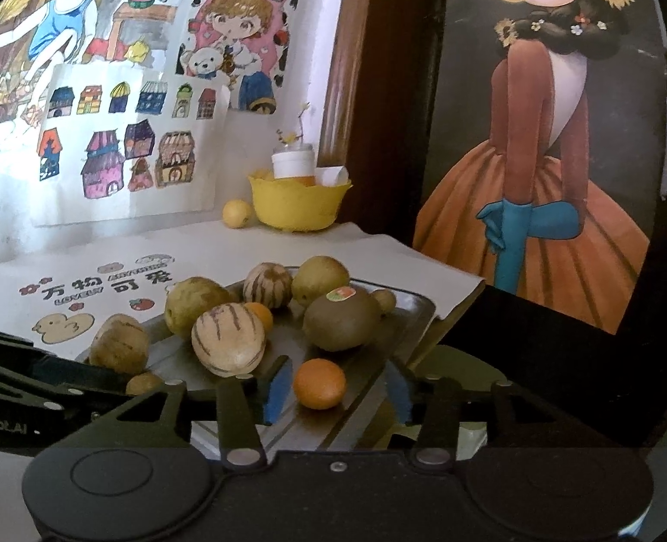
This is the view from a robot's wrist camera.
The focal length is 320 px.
i need the depth for the spot at pixel (400, 177)
Use a full sentence. The camera sees the spot at pixel (400, 177) at a depth of 32.8 inches.
is the spot at pixel (555, 331) further away than 50 inches from cam
(Y/N) N
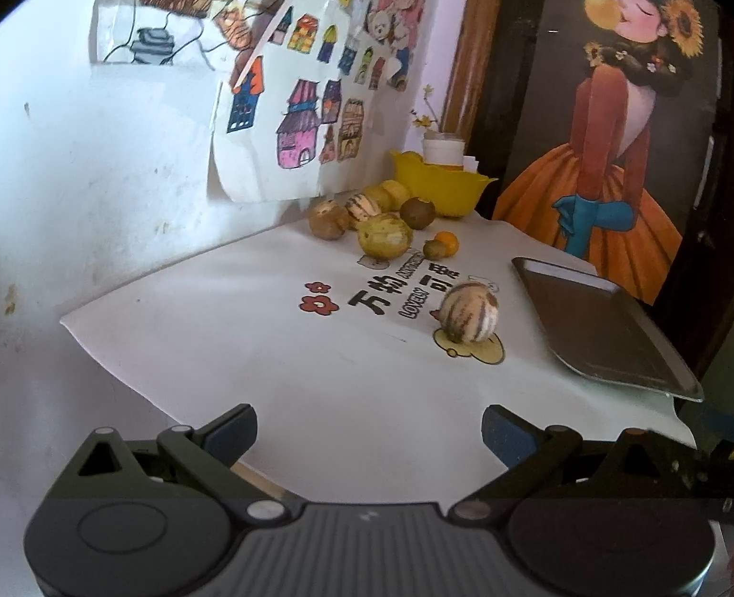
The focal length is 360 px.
i need the depth for the spot at pixel (336, 468)
Use a full sentence. The camera sees the spot at pixel (336, 468) at a depth of 5.9 inches.
is the spot at pixel (639, 383) further away than 5 inches from cam
(Y/N) Y
